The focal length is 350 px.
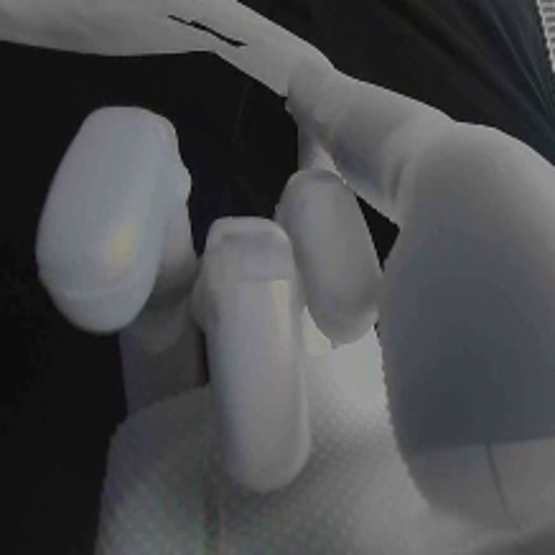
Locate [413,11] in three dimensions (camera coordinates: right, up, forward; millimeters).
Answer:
(345, 577, 753)

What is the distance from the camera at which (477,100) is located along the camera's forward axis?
842 millimetres

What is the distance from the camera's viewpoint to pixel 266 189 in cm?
54.6

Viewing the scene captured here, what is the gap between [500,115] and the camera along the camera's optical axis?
2.900ft

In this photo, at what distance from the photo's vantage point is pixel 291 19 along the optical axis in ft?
2.002

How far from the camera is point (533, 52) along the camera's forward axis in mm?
1062

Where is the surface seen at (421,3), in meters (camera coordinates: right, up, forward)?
(0.379, 0.619, 0.771)

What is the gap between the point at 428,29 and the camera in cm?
77.4

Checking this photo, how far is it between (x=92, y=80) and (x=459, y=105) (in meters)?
0.875

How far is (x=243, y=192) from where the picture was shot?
0.532 metres

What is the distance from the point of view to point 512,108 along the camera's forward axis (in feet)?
3.041

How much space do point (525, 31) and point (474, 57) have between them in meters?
0.580

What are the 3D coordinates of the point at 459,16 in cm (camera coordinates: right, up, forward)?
(55.7, 66.9, 84.5)

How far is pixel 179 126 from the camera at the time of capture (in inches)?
19.70

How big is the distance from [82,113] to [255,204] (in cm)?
28.5
